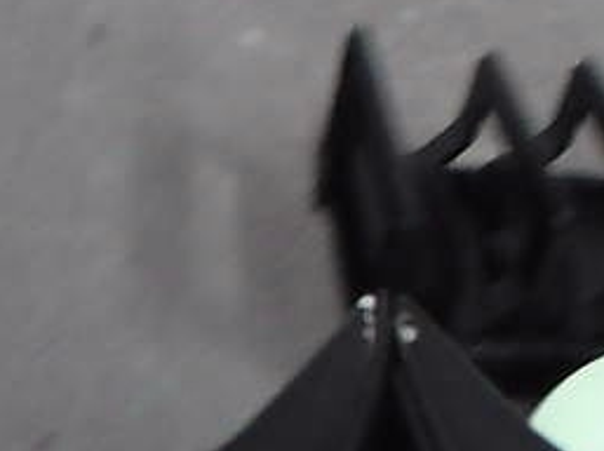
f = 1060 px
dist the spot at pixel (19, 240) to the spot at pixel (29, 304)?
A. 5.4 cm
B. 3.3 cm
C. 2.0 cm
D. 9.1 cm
B.
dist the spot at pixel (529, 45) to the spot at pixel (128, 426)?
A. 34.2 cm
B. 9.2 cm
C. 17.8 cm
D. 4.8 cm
A.
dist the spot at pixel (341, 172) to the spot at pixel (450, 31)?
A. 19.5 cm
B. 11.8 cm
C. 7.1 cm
A.
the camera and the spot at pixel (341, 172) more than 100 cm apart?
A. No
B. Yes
A.
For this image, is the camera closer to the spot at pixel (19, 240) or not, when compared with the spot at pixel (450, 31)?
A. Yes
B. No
A.
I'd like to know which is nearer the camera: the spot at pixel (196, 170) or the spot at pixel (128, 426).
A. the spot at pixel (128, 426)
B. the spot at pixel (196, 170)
A.
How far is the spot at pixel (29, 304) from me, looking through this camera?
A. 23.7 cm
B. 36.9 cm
B.
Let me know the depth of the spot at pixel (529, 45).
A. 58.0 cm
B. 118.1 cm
A.
